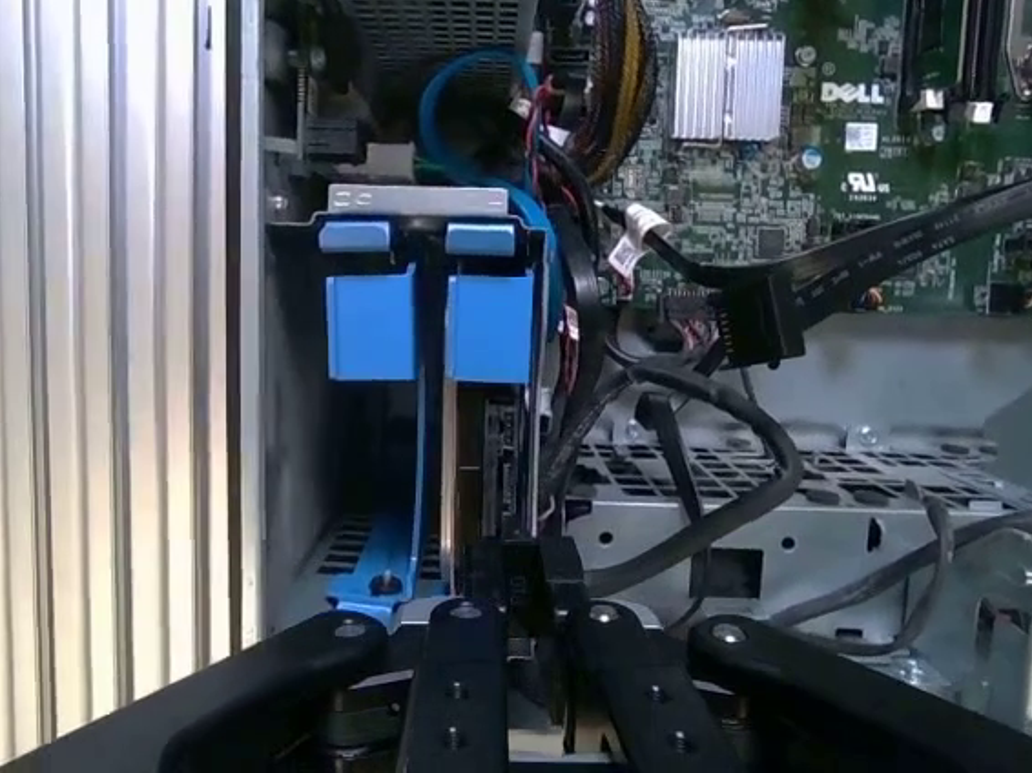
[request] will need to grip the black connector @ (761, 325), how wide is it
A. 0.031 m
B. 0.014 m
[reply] B
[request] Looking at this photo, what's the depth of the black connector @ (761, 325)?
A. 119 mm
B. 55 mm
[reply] A
